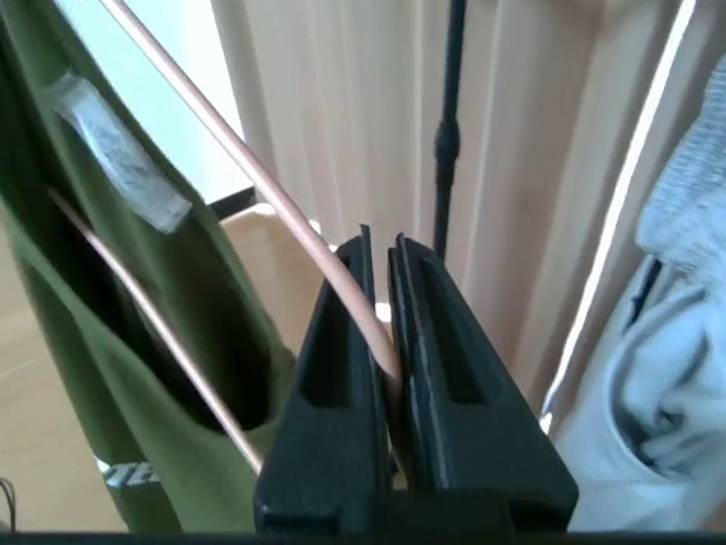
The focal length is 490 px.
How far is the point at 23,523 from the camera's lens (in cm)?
113.4

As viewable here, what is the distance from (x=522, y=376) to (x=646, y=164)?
0.559 m

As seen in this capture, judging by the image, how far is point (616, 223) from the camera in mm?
653

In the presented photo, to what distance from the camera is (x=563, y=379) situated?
918 mm

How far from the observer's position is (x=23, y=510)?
3.784ft

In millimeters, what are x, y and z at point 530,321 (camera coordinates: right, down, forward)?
(302, 90, 898)

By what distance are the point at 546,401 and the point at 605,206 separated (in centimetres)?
49.3

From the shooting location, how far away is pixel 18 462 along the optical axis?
1246 mm

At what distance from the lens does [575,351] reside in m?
0.848

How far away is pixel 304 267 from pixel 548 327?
0.827m

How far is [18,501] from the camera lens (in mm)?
1170

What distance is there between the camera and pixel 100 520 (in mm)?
1119

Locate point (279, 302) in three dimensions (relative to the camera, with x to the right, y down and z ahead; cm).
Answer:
(-24.4, 8.7, 143.3)

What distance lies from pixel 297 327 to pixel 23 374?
2.830ft

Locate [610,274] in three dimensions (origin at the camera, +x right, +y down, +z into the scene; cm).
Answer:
(34.8, 0.4, 70.1)

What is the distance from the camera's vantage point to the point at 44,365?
146.2 cm
